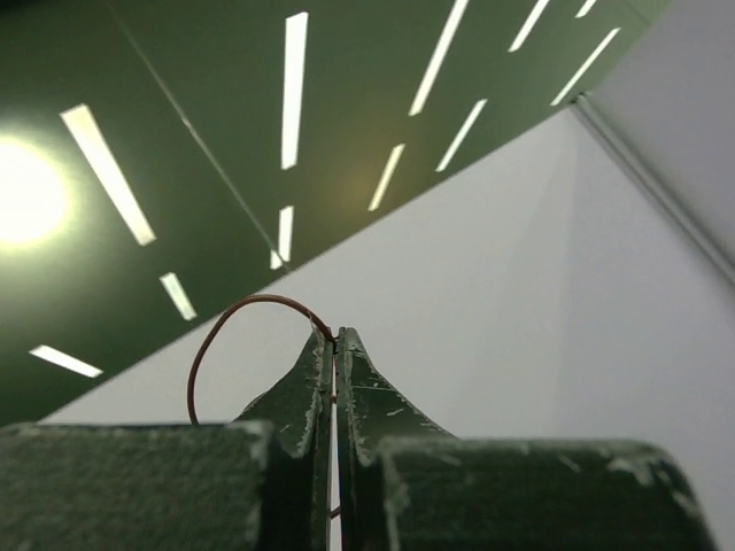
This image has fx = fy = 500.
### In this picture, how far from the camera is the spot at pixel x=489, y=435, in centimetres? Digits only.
78.5

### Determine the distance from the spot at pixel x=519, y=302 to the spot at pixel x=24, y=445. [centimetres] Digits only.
87.3

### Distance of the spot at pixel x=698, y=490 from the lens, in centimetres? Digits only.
81.9

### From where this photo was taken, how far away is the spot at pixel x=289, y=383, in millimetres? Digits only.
97

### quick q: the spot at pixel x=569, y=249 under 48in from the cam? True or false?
True.

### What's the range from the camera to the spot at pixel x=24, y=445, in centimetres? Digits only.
3.2

